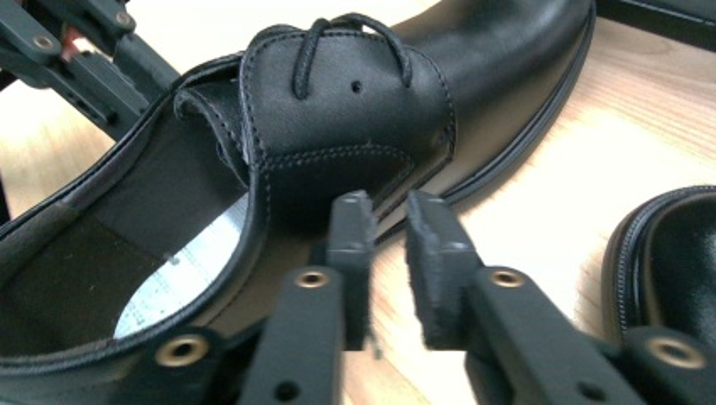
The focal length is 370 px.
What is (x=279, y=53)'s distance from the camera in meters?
0.100

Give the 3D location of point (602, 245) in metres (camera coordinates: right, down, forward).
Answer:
(0.103, 0.018, 0.153)

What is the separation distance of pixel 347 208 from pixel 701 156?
0.564 ft

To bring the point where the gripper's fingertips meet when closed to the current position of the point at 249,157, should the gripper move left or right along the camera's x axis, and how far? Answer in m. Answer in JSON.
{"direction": "left", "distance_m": 0.035}

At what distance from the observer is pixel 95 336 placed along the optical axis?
0.125m

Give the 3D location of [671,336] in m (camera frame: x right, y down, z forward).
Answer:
(0.050, 0.021, 0.058)

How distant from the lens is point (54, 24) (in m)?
0.157

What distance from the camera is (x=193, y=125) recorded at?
0.419 feet

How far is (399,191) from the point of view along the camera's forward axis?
10.5cm

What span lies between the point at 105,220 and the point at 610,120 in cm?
22.5

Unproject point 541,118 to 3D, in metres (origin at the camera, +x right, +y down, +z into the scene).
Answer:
(0.085, -0.038, 0.169)

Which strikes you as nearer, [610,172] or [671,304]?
[671,304]

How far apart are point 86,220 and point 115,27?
83 mm

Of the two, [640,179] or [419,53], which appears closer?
[419,53]

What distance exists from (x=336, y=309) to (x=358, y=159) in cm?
3.8

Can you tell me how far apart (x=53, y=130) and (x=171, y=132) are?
251mm

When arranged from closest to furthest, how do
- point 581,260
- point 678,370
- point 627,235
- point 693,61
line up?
point 678,370
point 627,235
point 581,260
point 693,61

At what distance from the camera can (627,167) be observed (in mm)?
166

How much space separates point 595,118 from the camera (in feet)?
0.595

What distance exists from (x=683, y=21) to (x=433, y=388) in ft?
0.709

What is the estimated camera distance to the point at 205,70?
107 millimetres

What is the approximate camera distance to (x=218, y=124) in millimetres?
94

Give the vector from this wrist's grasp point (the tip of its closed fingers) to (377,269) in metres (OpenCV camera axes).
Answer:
(0.001, 0.025, 0.061)

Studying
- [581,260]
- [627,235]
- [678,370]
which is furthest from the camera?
[581,260]

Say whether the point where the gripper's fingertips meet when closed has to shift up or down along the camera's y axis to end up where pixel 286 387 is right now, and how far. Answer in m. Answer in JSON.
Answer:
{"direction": "down", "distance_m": 0.018}

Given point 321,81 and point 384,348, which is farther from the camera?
point 384,348

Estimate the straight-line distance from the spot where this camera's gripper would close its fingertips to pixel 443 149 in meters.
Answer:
0.033
